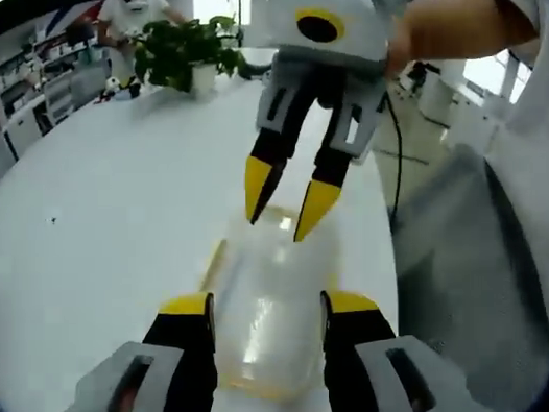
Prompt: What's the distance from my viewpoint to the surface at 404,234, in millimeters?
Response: 317 mm

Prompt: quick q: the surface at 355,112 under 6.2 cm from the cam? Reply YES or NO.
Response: NO

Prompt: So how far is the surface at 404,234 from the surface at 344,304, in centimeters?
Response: 29 cm

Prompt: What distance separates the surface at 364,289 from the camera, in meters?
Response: 0.25 m

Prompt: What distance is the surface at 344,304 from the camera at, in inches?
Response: 4 in

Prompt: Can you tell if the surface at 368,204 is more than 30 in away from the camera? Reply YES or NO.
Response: NO

